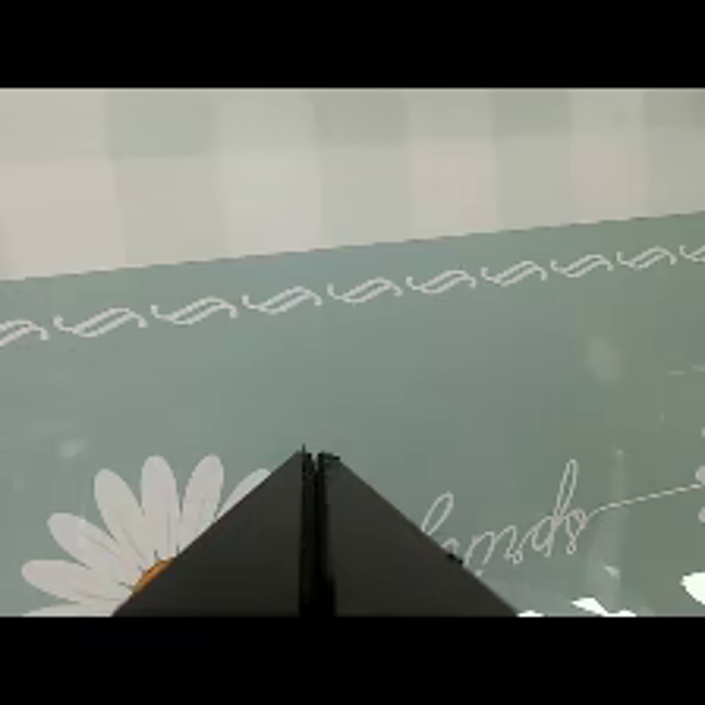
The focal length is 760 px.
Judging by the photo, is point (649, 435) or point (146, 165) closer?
point (146, 165)

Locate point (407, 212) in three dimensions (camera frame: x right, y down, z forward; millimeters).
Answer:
(32, -62, 308)

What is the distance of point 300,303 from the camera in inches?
11.74

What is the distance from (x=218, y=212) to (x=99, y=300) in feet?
0.181

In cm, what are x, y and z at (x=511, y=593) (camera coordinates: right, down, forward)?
(8.3, 10.3, 34.1)

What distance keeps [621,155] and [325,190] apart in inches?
5.52

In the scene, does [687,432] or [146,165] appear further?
[687,432]

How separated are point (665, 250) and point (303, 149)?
0.178 m

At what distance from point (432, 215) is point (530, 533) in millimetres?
149

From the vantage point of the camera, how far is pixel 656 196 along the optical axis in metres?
0.345

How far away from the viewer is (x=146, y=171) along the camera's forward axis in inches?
10.84

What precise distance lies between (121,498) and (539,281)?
0.645ft

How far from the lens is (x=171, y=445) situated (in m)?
0.288

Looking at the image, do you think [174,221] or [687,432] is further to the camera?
[687,432]

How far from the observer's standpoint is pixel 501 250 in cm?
32.3

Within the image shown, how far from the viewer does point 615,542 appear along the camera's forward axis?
35.7 centimetres

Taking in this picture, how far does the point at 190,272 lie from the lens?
284 millimetres

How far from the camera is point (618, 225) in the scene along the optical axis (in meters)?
0.340

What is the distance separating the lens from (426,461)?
0.322m

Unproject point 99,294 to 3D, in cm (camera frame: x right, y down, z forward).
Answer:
(-8.3, -2.6, 27.4)

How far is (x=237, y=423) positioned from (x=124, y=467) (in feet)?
0.149
